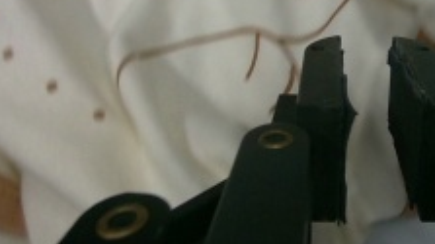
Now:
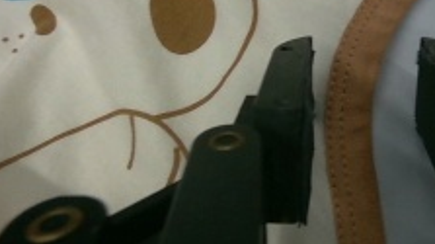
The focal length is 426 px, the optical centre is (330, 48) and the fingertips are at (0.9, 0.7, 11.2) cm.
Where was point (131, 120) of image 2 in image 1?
[257, 39]
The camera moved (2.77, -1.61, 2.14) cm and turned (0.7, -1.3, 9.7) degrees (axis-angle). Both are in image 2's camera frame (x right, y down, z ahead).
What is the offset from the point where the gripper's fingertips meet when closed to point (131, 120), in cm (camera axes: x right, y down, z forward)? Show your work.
In image 1: (257, 39)
Lens distortion: small
Without the rotation = (257, 39) rotated by (-0.7, 1.3, -9.7) degrees = (267, 56)
Disparity in x = 267 - 131 = 136 px
Pixels from centre = 267 - 330 = -63 px
Depth = (focal length * move right - pixels from centre * move ahead) / disparity = (426 * 2.77 - (-63) * 2.14) / 136 = (1180.02 - (-134.82)) / 136 = 1314.84 / 136 = 9.7 cm
Right of the camera = (x - centre x) * depth / focal length = (131 - 330) * 9.7 / 426 = -4.5 cm
Down from the camera = (y - centre y) * depth / focal length = (120 - 48) * 9.7 / 426 = 1.6 cm
From the fingertips = (right, down, depth) - fingertips = (-4.5, 1.6, 9.7) - (0.9, 0.7, 11.2) = (-5.4, 0.9, -1.5) cm
Between the fingers? no
